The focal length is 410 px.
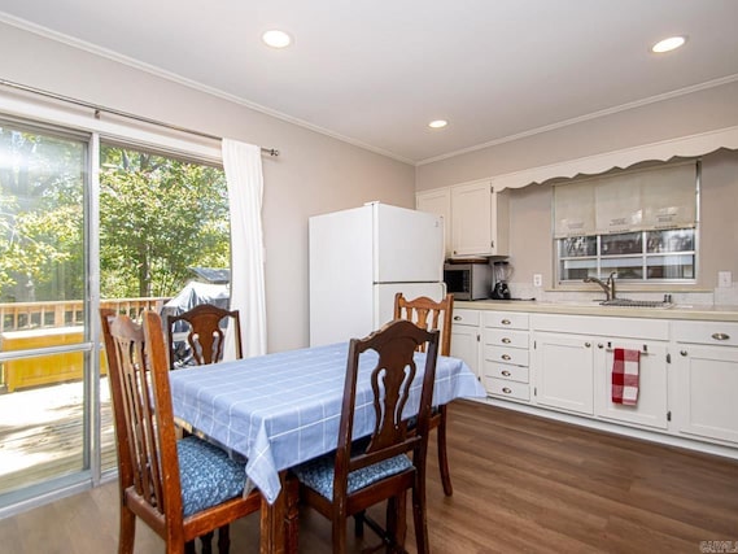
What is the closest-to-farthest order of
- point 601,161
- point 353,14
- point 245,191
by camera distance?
point 353,14 → point 245,191 → point 601,161

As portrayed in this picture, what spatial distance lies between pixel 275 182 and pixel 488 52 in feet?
5.60

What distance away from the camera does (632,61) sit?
256 cm

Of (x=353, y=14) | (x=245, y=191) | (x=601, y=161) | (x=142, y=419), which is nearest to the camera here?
(x=142, y=419)

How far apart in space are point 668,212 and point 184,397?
365cm

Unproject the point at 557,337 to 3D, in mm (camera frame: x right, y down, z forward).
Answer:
(1455, 475, 3252)

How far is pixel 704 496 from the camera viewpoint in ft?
7.23

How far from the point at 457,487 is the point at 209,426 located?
58.9 inches

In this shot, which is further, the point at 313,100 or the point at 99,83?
the point at 313,100

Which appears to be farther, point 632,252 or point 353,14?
point 632,252

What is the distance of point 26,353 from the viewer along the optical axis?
2062 millimetres

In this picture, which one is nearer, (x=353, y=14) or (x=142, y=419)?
(x=142, y=419)

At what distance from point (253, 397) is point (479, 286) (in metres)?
3.12

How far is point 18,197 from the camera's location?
2069mm

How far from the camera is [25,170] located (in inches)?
82.3

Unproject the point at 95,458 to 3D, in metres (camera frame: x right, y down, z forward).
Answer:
(-1.55, 1.03, 2.24)

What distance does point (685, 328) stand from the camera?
2.74 metres

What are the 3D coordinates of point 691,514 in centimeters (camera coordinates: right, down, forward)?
(154, 114, 203)

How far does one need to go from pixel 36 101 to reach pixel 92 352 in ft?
4.45

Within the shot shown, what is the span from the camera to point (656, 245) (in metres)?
3.39

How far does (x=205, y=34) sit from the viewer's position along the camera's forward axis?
214 centimetres

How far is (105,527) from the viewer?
1837 millimetres

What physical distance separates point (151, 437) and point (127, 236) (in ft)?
5.64
